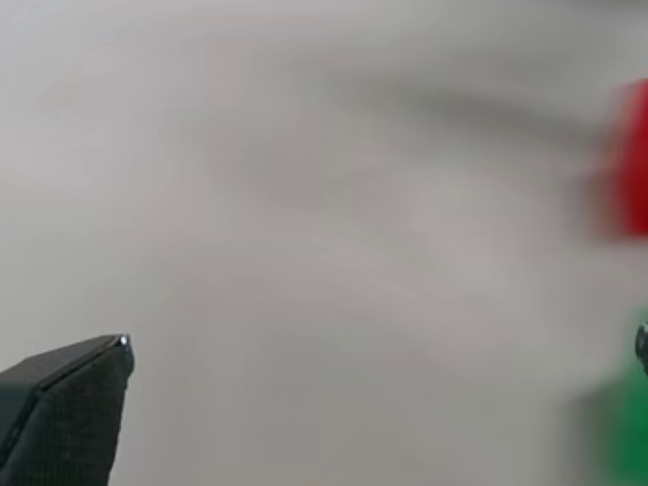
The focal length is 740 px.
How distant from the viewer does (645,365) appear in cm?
10.0

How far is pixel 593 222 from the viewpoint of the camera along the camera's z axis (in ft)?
0.750

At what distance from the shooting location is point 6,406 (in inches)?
2.80

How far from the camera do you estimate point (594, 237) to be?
0.224 metres
